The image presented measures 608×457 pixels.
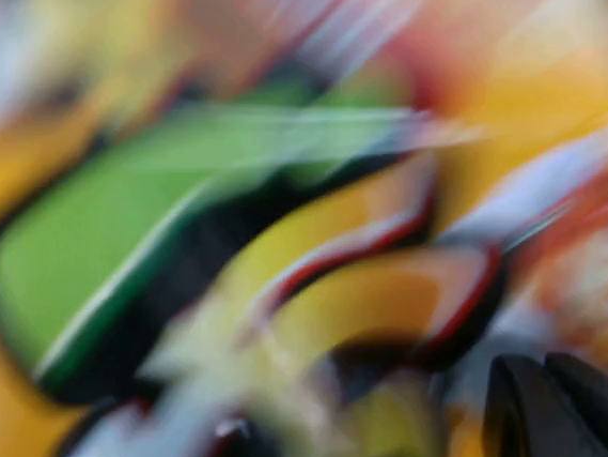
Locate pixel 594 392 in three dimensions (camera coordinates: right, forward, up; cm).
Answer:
(4.2, 9.6, -2.4)

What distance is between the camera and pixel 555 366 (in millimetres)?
106

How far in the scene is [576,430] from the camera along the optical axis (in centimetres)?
8.5

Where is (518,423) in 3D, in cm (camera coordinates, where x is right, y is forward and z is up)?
(3.0, 9.2, -2.7)

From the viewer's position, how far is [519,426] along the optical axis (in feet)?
0.301

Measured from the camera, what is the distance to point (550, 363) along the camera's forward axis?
0.108m

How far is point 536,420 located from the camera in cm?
8.8

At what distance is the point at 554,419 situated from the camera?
88 mm

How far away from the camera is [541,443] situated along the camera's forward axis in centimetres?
8.2

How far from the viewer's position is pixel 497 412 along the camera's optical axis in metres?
0.108

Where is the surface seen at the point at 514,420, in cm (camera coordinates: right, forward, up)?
(3.1, 9.6, -2.8)

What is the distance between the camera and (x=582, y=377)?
101 mm
